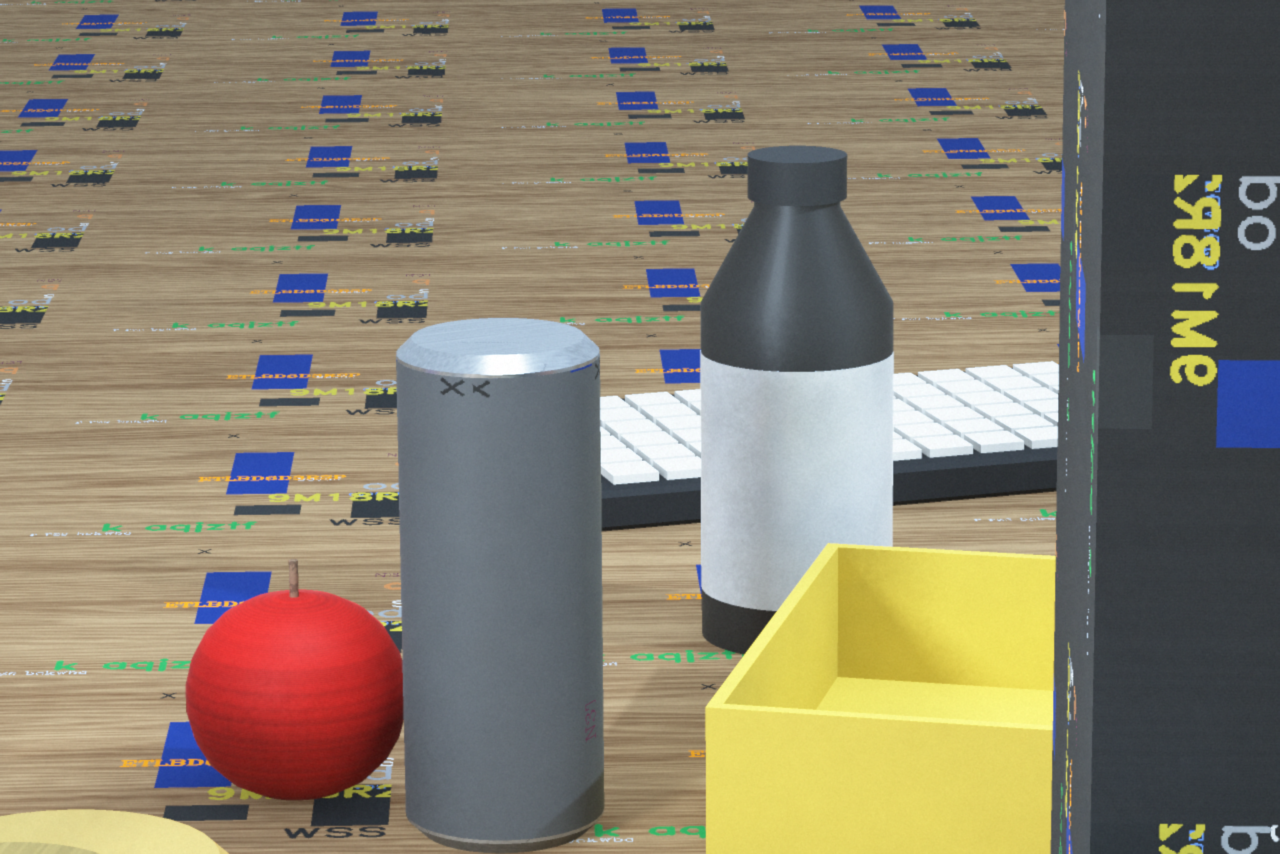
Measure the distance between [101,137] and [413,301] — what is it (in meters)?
0.447

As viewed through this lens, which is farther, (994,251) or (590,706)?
(994,251)

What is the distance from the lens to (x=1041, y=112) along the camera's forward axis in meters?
2.237

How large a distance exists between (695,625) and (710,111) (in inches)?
37.76

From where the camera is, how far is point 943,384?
1556 millimetres

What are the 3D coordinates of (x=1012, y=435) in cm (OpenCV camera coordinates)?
(13.0, 0.3, 148.0)

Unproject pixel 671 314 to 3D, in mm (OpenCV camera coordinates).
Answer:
(13, -47, 1757)

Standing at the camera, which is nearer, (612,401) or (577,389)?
(577,389)

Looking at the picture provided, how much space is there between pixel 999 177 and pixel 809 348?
81.3 cm

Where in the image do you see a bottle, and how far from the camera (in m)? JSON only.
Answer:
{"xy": [791, 394], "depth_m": 1.261}

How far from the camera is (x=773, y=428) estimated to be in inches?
49.77

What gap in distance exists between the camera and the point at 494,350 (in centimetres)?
108.7

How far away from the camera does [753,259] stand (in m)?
1.265

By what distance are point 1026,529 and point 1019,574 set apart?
0.633 feet

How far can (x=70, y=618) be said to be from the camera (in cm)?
132.9

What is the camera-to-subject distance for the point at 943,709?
4.005 ft

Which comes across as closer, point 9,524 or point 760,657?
point 760,657

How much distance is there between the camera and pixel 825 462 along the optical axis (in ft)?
4.155
